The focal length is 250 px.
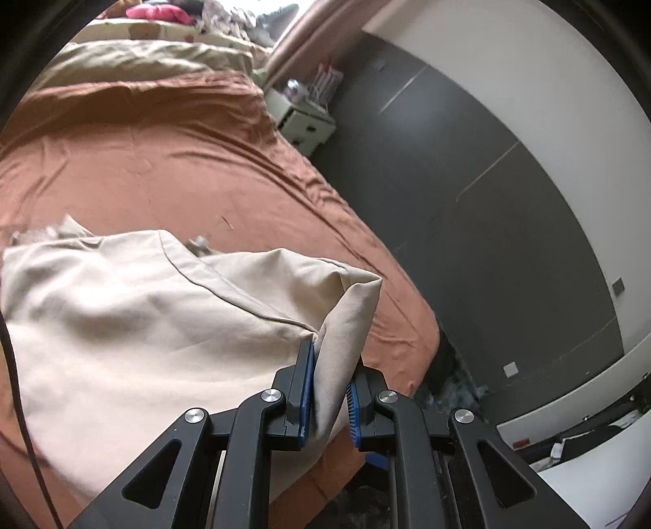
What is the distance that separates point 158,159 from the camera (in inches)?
14.21

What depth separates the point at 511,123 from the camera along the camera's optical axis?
852 millimetres

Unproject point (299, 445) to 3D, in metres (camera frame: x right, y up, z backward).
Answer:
(-0.008, -0.050, -0.066)

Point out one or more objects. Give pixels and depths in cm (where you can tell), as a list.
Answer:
- beige garment [134,318]
- rust-brown bed [171,171]: 36.5 cm

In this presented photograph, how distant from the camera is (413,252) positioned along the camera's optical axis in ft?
4.584

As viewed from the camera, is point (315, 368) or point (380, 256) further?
point (380, 256)

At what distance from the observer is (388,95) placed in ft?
3.867

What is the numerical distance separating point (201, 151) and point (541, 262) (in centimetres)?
151.2

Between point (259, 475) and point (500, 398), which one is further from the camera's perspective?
point (500, 398)

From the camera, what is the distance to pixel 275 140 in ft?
2.174

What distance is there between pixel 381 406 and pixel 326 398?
2.4 cm

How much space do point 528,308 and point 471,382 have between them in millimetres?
642

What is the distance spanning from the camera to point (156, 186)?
1.083 ft

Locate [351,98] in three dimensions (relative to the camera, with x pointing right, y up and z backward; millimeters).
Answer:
(159, 1194, -1304)

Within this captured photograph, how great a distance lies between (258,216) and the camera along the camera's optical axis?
1.423 ft

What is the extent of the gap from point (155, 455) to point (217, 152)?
57.9 cm

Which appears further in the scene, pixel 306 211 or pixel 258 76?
pixel 258 76

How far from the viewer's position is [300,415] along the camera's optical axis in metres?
0.072
